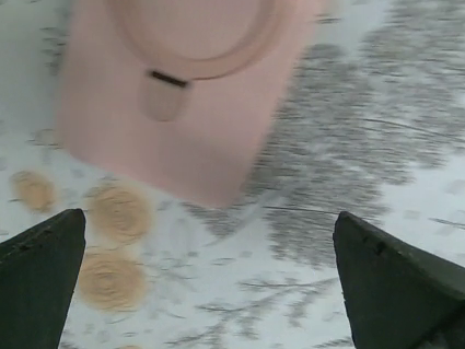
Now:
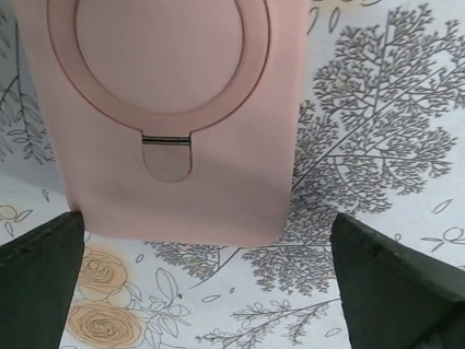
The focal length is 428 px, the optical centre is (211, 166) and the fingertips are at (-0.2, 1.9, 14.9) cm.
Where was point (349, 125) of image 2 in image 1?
[388, 90]
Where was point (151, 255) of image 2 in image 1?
[174, 203]
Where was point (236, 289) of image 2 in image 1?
[248, 253]
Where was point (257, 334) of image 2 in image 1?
[258, 309]
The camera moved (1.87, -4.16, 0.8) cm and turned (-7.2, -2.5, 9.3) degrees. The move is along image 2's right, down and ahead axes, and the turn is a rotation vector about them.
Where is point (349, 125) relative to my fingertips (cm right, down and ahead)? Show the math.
Same point in image 1: (388, 90)
Lens distortion: small
With the camera's turn undone = (388, 90) rotated by (7.2, 2.5, -9.3) degrees = (397, 0)
Shift in y = 0 - 125 = -125 px
Pixels from centre = 0 - 166 = -166 px
Depth = (focal length · move down - pixels from centre · move ahead) / shift = (428 · (-4.16) - (-166) · 0.8) / (-125) = (-1780.48 - (-132.8)) / (-125) = -1647.68 / (-125) = 13.2 cm
Right of the camera = (x - centre x) · depth / focal length = (349 - 211) · 13.2 / 428 = 4.3 cm
Down from the camera = (y - centre y) · depth / focal length = (125 - 166) · 13.2 / 428 = -1.3 cm
Offset = (right, down, depth) - fingertips = (4.3, -1.3, 13.2) - (-0.2, 1.9, 14.9) = (4.5, -3.2, -1.7) cm
Is that point where the fingertips would close? no
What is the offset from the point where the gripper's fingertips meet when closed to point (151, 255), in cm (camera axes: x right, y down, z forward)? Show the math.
Same point in image 1: (174, 203)
Lens distortion: small
With the camera's turn undone = (174, 203) rotated by (7.2, 2.5, -9.3) degrees = (195, 153)
Shift in y = 153 - 255 = -102 px
Pixels from centre = 153 - 166 = -13 px
Depth = (focal length · move down - pixels from centre · move ahead) / shift = (428 · (-4.16) - (-13) · 0.8) / (-102) = (-1780.48 - (-10.4)) / (-102) = -1770.08 / (-102) = 17.4 cm
Right of the camera = (x - centre x) · depth / focal length = (151 - 211) · 17.4 / 428 = -2.4 cm
Down from the camera = (y - centre y) · depth / focal length = (255 - 166) · 17.4 / 428 = 3.6 cm
Offset = (right, down, depth) - fingertips = (-2.4, 3.6, 17.4) - (-0.2, 1.9, 14.9) = (-2.2, 1.7, 2.5) cm
Is that point where the fingertips would close? no
